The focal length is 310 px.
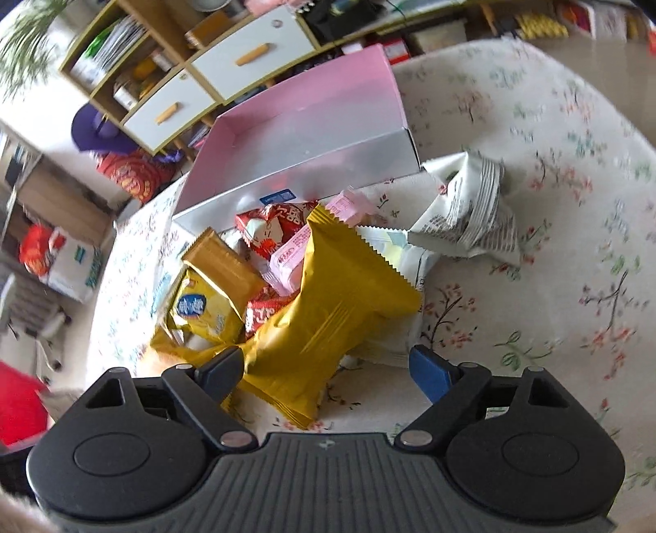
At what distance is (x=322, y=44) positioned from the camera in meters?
0.735

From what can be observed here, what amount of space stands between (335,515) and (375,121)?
0.308 meters

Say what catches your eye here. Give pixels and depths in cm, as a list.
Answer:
- plain yellow packet (336,311): 13.4 cm

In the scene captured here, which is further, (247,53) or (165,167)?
(165,167)

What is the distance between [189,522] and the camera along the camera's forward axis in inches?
1.26

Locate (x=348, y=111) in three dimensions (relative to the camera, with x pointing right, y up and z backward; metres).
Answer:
(0.025, 0.185, -0.299)

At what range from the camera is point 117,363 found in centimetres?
31.6

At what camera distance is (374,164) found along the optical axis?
0.215 m

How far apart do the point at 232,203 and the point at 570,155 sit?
0.942ft

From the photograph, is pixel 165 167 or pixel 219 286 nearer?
pixel 219 286

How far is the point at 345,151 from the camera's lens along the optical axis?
0.676 feet

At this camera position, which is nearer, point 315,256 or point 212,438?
point 212,438

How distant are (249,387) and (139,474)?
128mm

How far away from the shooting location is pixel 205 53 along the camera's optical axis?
27.27 inches

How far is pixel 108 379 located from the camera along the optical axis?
71 millimetres

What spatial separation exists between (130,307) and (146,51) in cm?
105.5

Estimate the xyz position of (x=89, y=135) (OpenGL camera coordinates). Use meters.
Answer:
(-0.950, 0.577, -0.844)

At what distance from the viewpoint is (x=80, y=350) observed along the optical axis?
1.134m
